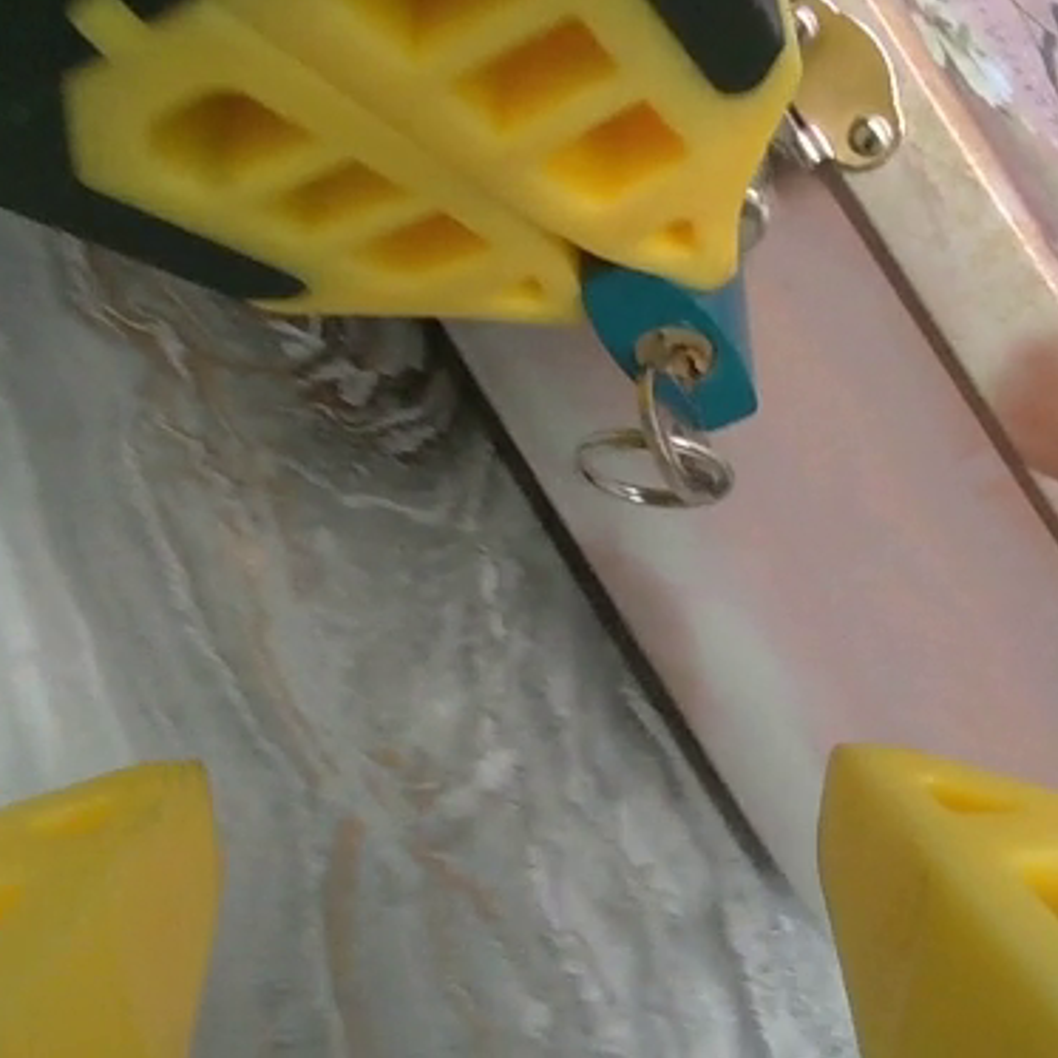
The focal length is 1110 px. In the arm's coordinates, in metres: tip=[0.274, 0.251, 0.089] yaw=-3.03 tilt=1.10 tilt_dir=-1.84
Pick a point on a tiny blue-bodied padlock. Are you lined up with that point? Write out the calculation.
Tiny blue-bodied padlock: pixel (631, 302)
Spot straight below the gripper: (190, 896)
Offset right in the image ≈ 0.002 m
Offset up in the image ≈ 0.043 m
Image right, in the arm's axes = (cos(yaw), sin(yaw)) = (cos(-3.03), sin(-3.03)) = (-0.994, -0.111)
Image up, in the arm's axes = (-sin(yaw), cos(yaw)) = (0.111, -0.994)
Move = offset right * image right + offset up * image up = 0.002 * (-0.994, -0.111) + 0.043 * (0.111, -0.994) = (0.003, -0.043) m
Target = tip + move = (0.274, 0.251) + (0.003, -0.043) = (0.277, 0.208) m
Length of the move = sqrt(0.003^2 + (-0.043)^2) = 0.043 m
Lined up (within 0.02 m)? 0.043 >= 0.02, so no
